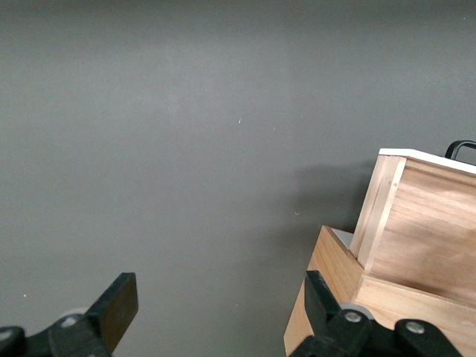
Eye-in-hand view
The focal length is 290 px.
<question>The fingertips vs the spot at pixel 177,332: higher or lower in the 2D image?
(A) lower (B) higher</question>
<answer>(B) higher</answer>
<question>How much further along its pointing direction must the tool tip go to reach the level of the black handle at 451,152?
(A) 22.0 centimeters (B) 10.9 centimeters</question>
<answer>(A) 22.0 centimeters</answer>
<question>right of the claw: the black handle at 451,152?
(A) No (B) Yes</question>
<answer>(B) Yes</answer>
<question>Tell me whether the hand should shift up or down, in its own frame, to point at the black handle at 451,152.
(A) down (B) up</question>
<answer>(B) up</answer>
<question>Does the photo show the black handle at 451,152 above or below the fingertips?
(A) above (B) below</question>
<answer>(A) above</answer>
